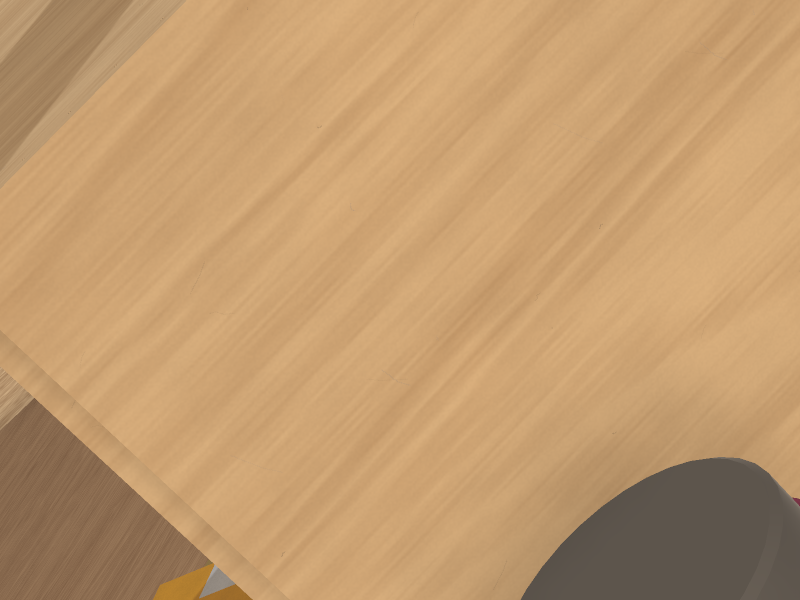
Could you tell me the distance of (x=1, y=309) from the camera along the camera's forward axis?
0.57 m

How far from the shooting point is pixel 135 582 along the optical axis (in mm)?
3554

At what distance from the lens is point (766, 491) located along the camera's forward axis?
0.55 m

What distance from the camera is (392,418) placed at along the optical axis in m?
0.60

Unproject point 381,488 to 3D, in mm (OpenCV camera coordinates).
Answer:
(-4, 44, 603)

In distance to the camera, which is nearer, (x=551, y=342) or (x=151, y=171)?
(x=151, y=171)

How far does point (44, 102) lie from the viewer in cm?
58.7

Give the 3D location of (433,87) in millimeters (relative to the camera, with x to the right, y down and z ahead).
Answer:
(8, -48, 585)

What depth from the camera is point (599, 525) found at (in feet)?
1.94

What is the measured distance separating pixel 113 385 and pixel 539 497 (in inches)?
4.23

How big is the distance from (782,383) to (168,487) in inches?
5.97

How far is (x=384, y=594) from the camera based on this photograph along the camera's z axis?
60.9 cm

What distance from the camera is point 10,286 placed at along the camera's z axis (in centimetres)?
56.6

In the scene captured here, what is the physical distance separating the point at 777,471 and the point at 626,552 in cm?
7.4

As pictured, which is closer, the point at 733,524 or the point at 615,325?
the point at 733,524

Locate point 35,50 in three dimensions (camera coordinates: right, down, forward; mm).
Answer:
(-88, -60, 629)

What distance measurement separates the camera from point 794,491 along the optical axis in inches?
25.06

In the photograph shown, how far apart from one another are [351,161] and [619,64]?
0.07 metres

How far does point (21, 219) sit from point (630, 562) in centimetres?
15.2

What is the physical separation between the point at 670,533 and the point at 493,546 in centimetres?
6.1
